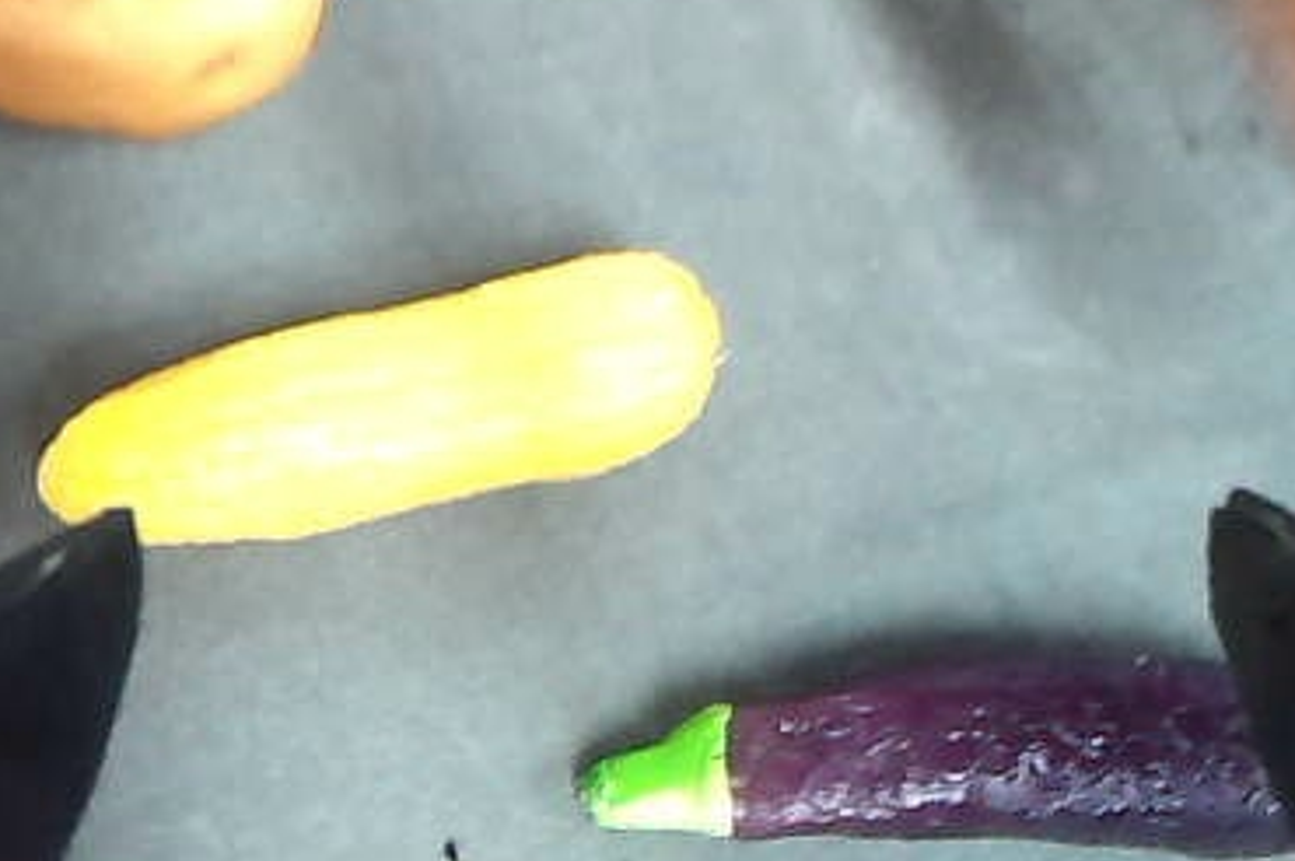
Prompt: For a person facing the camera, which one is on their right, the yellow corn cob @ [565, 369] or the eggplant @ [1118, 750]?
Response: The yellow corn cob

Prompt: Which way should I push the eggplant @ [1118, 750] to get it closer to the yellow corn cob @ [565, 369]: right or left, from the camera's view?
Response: Left

